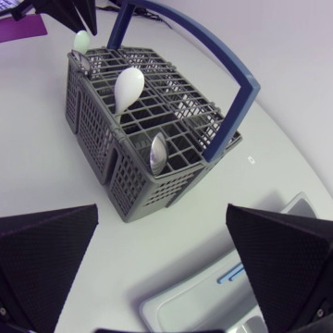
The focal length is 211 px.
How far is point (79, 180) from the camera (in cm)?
26.9
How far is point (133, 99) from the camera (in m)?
0.195
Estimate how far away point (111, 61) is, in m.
0.258
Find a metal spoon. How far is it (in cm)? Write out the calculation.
Pixel: (157, 152)
Edge pixels: (158, 132), (158, 174)
Apparent span = 174 - 132 = 42 px
Real span ≈ 3.4 cm
Depth = focal length · real span / apparent span = 211 · 3.4 / 42 = 17.1 cm
